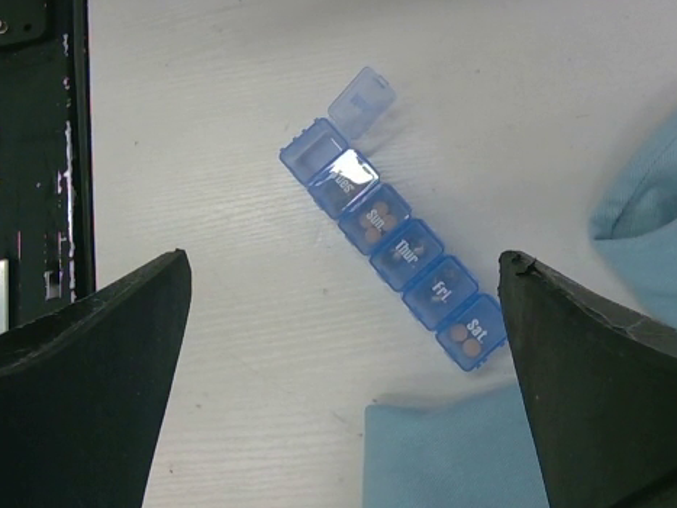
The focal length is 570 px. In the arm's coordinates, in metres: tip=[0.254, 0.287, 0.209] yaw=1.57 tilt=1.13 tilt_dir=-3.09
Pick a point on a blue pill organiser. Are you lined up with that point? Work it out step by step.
Blue pill organiser: pixel (409, 259)
Spot straight below the gripper: (382, 302)
Gap right in the picture: about 0.017 m
Gap up in the picture: about 0.023 m
Picture right, in the arm's axes = (cos(yaw), sin(yaw)) = (cos(1.57), sin(1.57)) = (0.001, 1.000)
Picture up, in the arm's axes = (-sin(yaw), cos(yaw)) = (-1.000, 0.001)
Move = gap right * picture right + gap up * picture up = 0.017 * (0.001, 1.000) + 0.023 * (-1.000, 0.001) = (-0.023, 0.017) m
Goal = tip + move = (0.254, 0.287) + (-0.023, 0.017) = (0.231, 0.304) m
Distance to move = sqrt((-0.023)^2 + 0.017^2) = 0.029 m
Lined up (within 0.02 m)? 0.029 >= 0.02, so no
